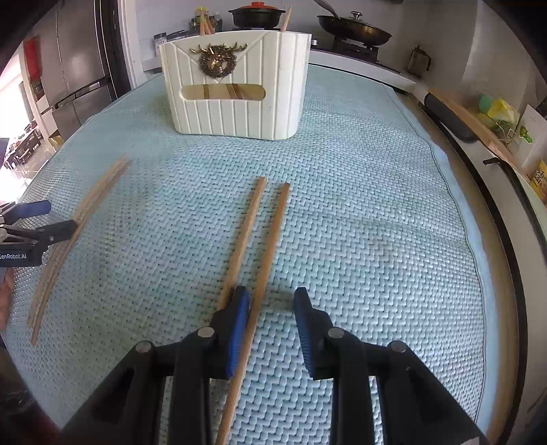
The distance from the camera to the cream ribbed utensil holder @ (236, 102) is 0.19 metres.
The distance from the camera to the spot at (397, 80) is 0.45 metres.
The distance from the camera to the spot at (322, 339) is 0.07 metres.
The distance from the camera to the spot at (112, 165) is 0.20 metres.
The distance from the camera to the spot at (333, 232) is 0.16 metres.
The distance from the camera to the spot at (208, 309) is 0.12 metres.
